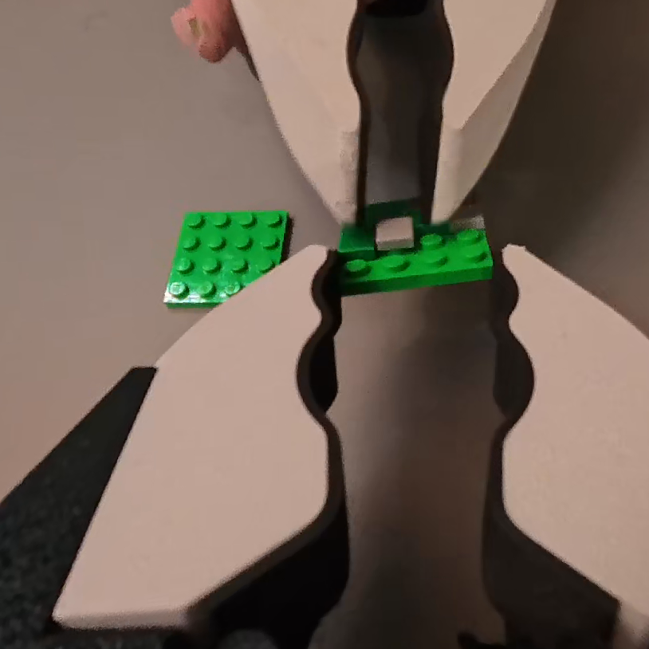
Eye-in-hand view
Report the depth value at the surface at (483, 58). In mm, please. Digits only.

124

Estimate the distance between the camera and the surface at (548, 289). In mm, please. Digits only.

107

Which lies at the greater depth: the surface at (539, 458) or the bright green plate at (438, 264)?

bright green plate at (438, 264)

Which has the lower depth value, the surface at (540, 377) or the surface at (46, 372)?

surface at (540, 377)

